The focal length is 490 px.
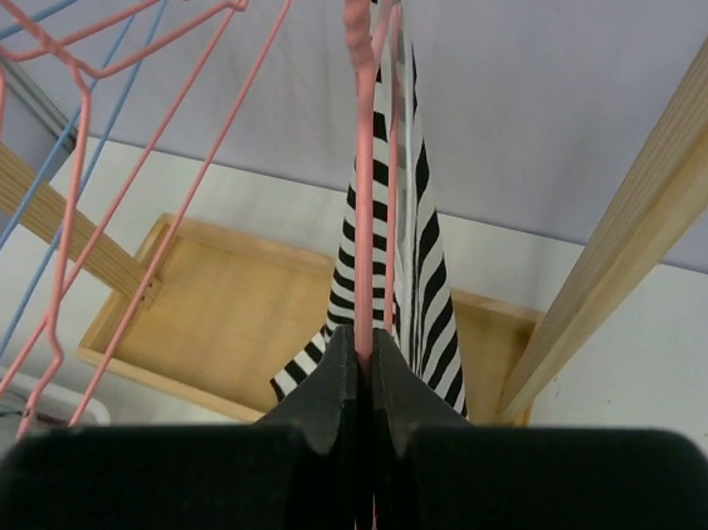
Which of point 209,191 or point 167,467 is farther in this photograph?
point 209,191

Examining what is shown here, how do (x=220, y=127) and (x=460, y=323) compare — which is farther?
(x=220, y=127)

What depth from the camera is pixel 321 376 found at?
10.1cm

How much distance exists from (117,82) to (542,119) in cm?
60.9

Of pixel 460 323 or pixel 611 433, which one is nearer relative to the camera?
pixel 611 433

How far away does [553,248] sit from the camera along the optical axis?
2.302ft

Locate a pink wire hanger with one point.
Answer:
[364,216]

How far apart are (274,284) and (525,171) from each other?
375mm

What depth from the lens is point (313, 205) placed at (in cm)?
78.8

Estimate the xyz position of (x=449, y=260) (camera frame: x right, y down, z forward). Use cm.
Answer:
(13.9, -0.6, 71.0)

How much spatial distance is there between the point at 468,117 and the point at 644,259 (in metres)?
0.402

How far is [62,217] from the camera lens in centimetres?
53.8

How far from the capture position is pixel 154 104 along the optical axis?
0.764 metres

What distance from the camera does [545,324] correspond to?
0.373m

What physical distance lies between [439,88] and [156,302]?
49.3cm

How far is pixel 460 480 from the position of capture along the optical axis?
0.102 ft

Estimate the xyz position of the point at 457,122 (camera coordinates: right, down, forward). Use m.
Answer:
(0.122, -0.169, 0.580)

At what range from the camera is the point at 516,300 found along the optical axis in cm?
66.9
